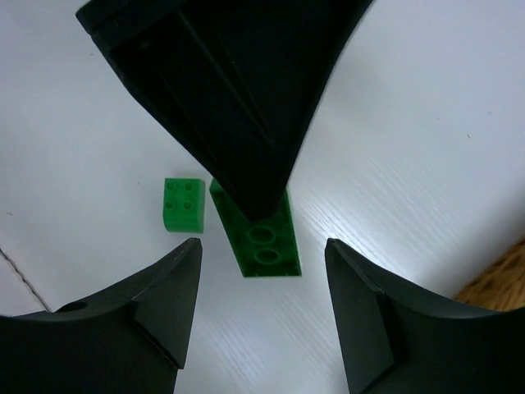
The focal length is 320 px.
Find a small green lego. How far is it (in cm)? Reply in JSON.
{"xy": [183, 213], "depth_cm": 27.5}
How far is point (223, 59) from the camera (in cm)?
8.9
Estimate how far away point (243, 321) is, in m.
0.28
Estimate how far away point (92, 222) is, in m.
0.30
